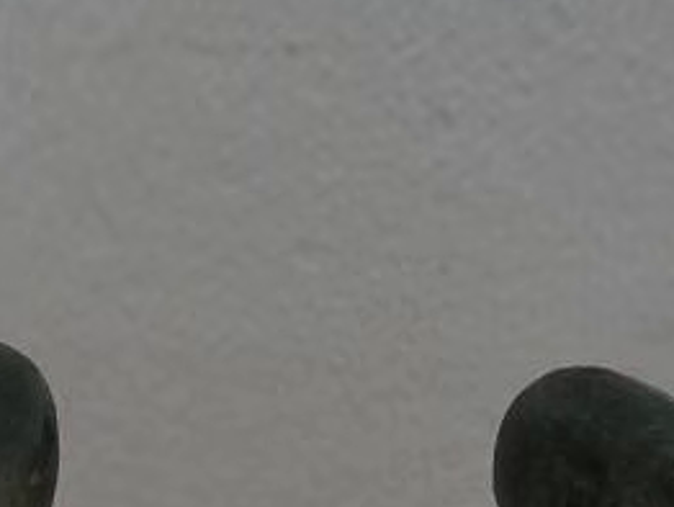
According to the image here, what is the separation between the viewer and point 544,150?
0.197m

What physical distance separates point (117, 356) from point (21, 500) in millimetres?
128

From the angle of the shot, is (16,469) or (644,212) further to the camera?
(644,212)

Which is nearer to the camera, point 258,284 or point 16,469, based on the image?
point 16,469

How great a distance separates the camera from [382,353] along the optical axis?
215mm

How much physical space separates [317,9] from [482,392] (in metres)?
0.087

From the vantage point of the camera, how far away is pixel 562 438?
97 mm

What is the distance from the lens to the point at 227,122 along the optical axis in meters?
0.190

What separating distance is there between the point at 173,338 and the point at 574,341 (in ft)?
0.264

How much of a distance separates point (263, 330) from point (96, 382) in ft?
0.122

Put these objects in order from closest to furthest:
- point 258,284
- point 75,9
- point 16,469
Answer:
1. point 16,469
2. point 75,9
3. point 258,284

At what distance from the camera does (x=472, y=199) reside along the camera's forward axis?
20.0 centimetres

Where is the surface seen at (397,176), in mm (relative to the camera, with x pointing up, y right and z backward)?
(14, 11, -197)

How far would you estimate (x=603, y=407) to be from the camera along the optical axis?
0.310 feet

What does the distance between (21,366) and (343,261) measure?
11.3 centimetres

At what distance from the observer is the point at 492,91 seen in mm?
191

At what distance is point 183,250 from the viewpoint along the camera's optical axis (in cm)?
20.2

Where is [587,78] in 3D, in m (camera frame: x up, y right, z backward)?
(0.030, 0.043, -0.191)

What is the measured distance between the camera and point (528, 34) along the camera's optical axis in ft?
0.612

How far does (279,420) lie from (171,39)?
8.4 centimetres

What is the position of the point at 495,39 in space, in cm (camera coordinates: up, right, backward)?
(3.6, 2.7, -18.7)

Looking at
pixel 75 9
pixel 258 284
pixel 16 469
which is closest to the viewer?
pixel 16 469

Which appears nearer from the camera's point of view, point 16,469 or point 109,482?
point 16,469
